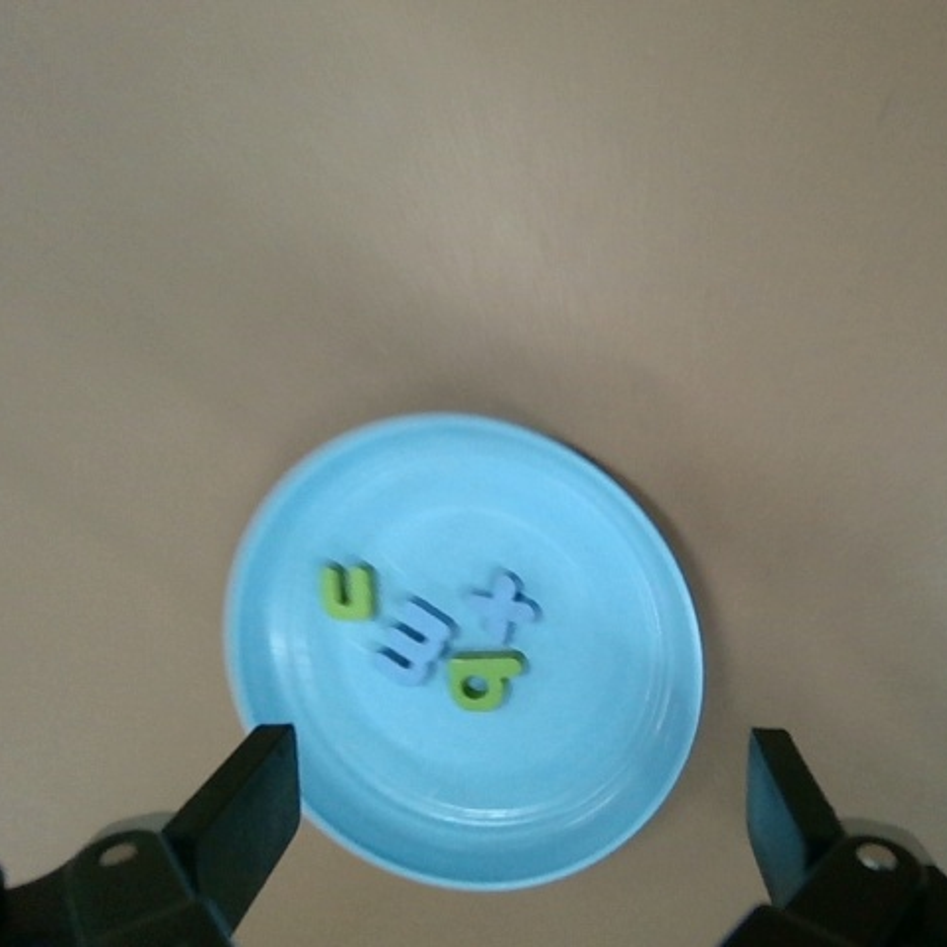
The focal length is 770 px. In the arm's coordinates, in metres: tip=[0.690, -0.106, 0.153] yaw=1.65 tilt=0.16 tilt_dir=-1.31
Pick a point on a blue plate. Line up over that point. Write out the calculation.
Blue plate: pixel (466, 616)
Where the gripper would land: (601, 593)
Gap right in the image ≈ -0.059 m
Gap up in the image ≈ -0.012 m
Image right, in the arm's axes = (cos(yaw), sin(yaw)) = (cos(1.65), sin(1.65)) = (-0.079, 0.997)
Image up, in the arm's axes = (-sin(yaw), cos(yaw)) = (-0.997, -0.079)
Move = gap right × image right + gap up × image up = -0.059 × (-0.079, 0.997) + (-0.012) × (-0.997, -0.079) = (0.017, -0.058) m
Goal = tip + move = (0.690, -0.106) + (0.017, -0.058) = (0.707, -0.164) m
Length of the move = √(0.017² + (-0.058)²) = 0.060 m
Lined up before the move (within 0.02 m)? 0.060 ≥ 0.02, so no
